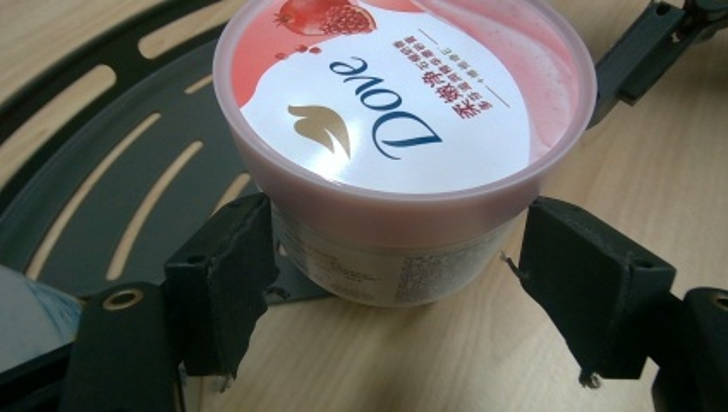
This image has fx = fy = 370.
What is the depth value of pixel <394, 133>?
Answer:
Its depth is about 0.075 metres.
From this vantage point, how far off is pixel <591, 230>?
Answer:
It's roughly 0.073 metres from the lens.
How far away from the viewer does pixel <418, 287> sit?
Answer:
0.099 metres or so.
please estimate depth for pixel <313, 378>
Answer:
It's roughly 0.148 metres from the lens.
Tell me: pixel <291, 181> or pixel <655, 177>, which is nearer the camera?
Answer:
Pixel <291, 181> is nearer the lens.
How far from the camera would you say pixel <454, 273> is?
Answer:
That's 0.099 metres.
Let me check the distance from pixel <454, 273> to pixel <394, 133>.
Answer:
Best guess: 0.045 metres.
